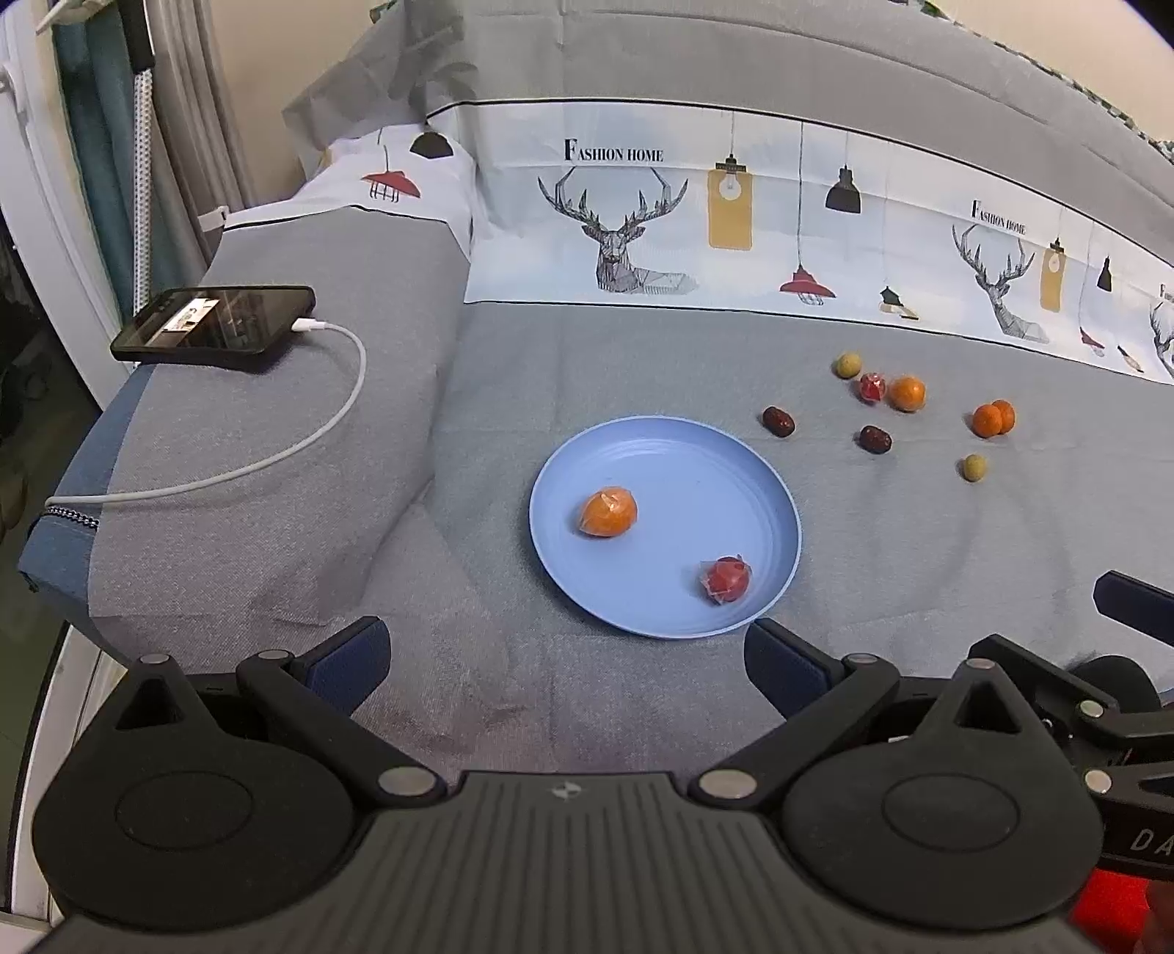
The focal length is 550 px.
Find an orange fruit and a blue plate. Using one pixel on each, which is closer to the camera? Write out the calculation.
Orange fruit: at (609, 511), depth ≈ 37.8 cm
Blue plate: at (706, 494), depth ≈ 41.7 cm
Comparison: 37.8 < 41.7
Answer: orange fruit
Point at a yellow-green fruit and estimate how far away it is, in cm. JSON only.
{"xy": [976, 465], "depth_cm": 42.7}
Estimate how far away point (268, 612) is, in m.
0.223
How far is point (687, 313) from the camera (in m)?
0.590
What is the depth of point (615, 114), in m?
0.560
